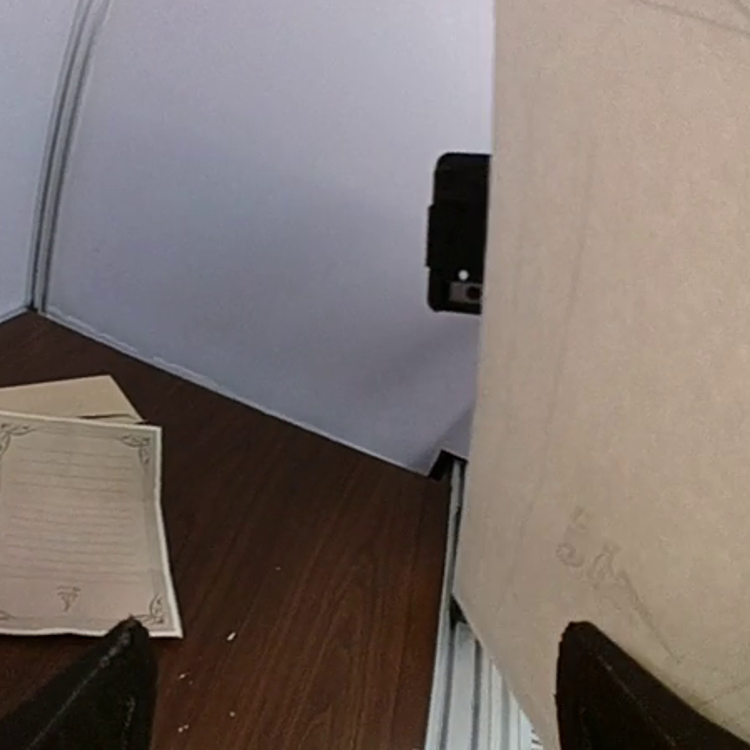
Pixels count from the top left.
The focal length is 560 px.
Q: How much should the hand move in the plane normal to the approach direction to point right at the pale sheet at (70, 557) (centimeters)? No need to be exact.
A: It's 25 cm left and 25 cm down in the gripper's frame.
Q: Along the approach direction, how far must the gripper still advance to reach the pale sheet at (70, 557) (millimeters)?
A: Close to 268 mm.
